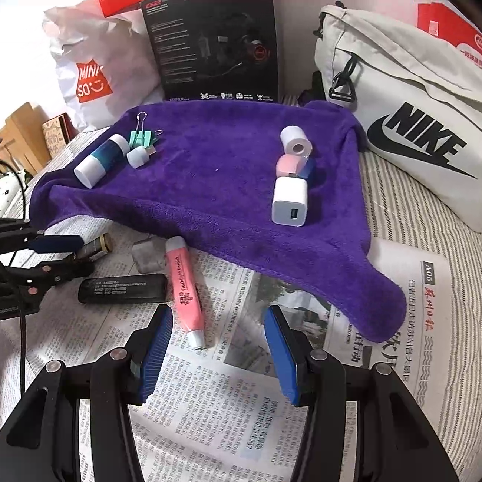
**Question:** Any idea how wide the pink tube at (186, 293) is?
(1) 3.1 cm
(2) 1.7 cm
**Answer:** (2) 1.7 cm

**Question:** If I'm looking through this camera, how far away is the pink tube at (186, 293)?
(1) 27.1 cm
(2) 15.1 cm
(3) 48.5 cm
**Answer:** (2) 15.1 cm

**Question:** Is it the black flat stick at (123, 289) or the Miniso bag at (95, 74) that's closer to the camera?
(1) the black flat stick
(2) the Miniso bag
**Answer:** (1) the black flat stick

